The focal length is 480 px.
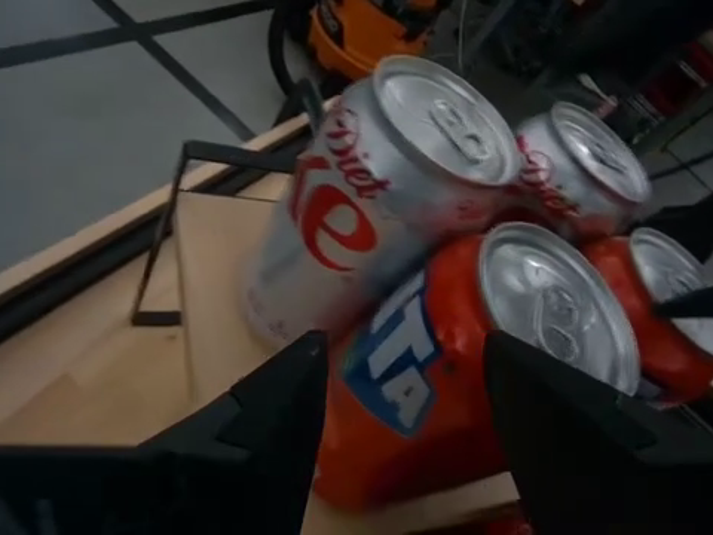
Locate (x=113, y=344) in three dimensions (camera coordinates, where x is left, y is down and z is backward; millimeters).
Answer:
(167, 53, -331)

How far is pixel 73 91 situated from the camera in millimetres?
1533

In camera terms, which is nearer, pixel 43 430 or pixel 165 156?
pixel 43 430

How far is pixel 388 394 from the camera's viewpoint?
14.0cm

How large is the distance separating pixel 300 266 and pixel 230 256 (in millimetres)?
72

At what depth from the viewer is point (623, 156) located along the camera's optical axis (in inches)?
8.16

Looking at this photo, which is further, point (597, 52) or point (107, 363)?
point (107, 363)

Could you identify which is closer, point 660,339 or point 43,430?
point 660,339

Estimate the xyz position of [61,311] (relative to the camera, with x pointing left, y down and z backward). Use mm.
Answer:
(199, 30, -326)

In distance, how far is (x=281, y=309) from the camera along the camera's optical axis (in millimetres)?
196

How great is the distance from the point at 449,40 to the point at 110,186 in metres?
2.082

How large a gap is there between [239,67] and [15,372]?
1.958m

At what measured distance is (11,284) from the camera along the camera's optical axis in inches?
11.98

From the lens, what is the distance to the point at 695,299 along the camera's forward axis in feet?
0.411

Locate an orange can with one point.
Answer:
[483, 357]

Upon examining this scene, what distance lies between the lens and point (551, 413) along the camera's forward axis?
0.075m

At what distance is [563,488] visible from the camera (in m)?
0.072

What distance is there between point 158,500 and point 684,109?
140.91 inches
